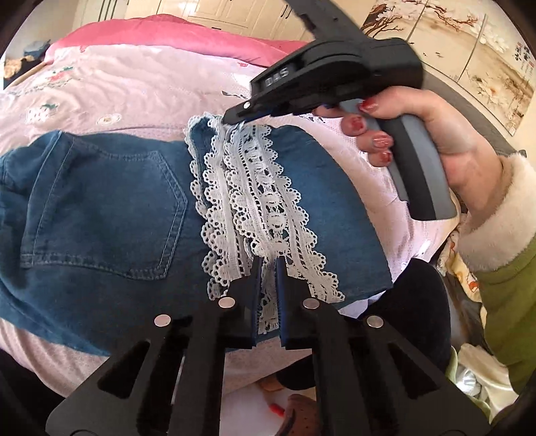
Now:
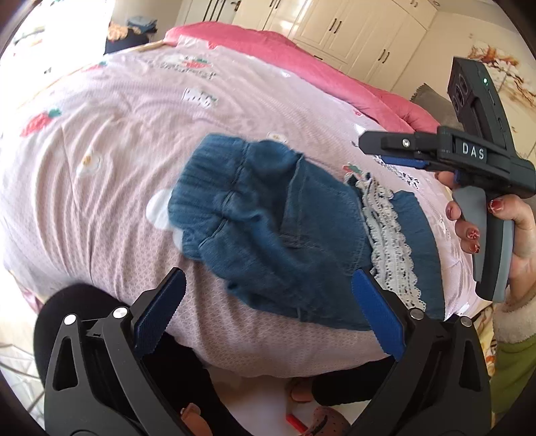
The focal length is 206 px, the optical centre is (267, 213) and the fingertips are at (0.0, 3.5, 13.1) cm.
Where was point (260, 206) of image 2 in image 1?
[5, 225]
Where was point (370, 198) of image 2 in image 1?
[216, 145]
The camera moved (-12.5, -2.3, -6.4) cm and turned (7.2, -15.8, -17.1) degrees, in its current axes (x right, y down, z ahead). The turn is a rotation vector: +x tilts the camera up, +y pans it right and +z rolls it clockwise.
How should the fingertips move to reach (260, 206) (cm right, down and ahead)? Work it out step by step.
Same point in image 1: (5, 225)
Lens distortion: too large to triangulate
Estimated depth ≈ 14.5 cm
Right of the camera = (x − centre x) × depth ÷ focal length = (260 − 267) × 14.5 ÷ 206 = -0.5 cm
Down from the camera = (y − centre y) × depth ÷ focal length = (206 − 213) × 14.5 ÷ 206 = -0.5 cm
Offset = (right, down, depth) − fingertips = (-0.5, -0.5, 14.5) − (0.0, 3.5, 13.1) = (-0.5, -4.0, 1.4) cm
Would closing now pinch that exact spot? no
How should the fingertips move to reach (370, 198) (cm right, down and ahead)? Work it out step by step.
Same point in image 1: (216, 145)
Lens distortion: too large to triangulate
Estimated depth ≈ 24.7 cm
Right of the camera ≈ 13.6 cm
Down from the camera ≈ -2.1 cm
Offset = (right, down, depth) − fingertips = (13.6, -2.1, 24.7) − (0.0, 3.5, 13.1) = (13.6, -5.6, 11.6) cm
Would closing now pinch that exact spot? no
